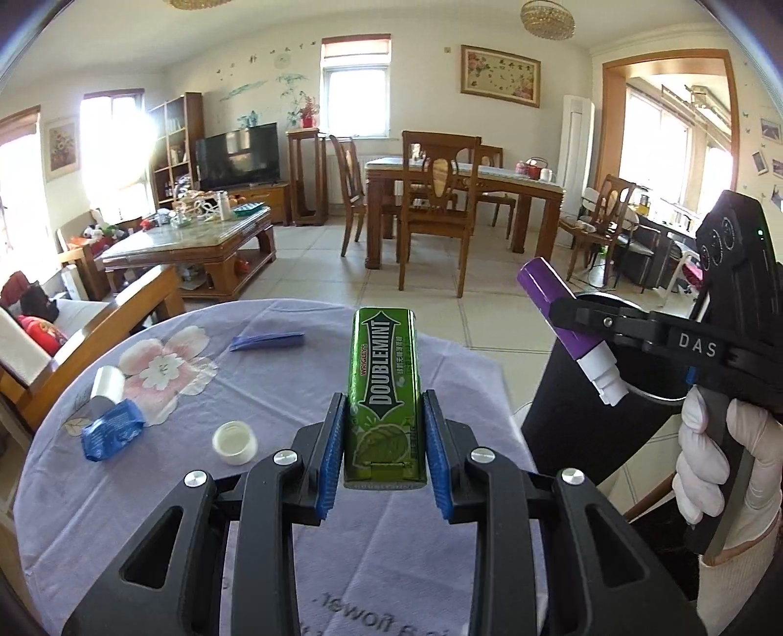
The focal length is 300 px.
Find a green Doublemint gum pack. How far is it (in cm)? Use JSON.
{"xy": [384, 391], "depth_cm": 10.2}
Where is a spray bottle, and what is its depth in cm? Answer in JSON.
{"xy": [545, 285], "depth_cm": 16.3}
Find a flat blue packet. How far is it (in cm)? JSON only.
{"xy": [266, 339], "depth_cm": 32.9}
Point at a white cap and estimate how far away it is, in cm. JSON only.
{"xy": [235, 442], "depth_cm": 21.1}
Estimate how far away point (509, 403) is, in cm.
26.3
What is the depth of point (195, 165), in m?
2.973
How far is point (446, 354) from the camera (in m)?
0.314
